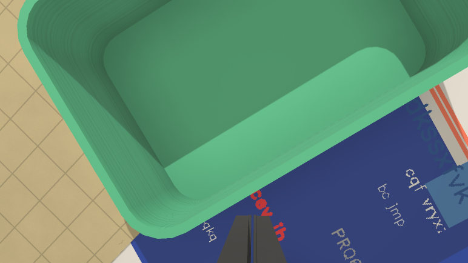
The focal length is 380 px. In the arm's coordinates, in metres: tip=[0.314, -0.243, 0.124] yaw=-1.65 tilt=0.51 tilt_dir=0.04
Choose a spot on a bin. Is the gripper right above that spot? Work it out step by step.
Bin: pixel (234, 86)
Spot straight below the gripper: (263, 181)
Gap right in the image ≈ -0.020 m
Gap up in the image ≈ 0.065 m
Image right, in the arm's axes = (cos(yaw), sin(yaw)) = (cos(-1.65), sin(-1.65)) = (-0.079, -0.997)
Image up, in the arm's axes = (-sin(yaw), cos(yaw)) = (0.997, -0.079)
Move = gap right × image right + gap up × image up = -0.020 × (-0.079, -0.997) + 0.065 × (0.997, -0.079) = (0.066, 0.015) m
New position = tip + move = (0.314, -0.243) + (0.066, 0.015) = (0.380, -0.228) m
Distance to move = √(0.066² + 0.015²) = 0.068 m
Lined up (within 0.02 m)? 0.068 ≥ 0.02, so no
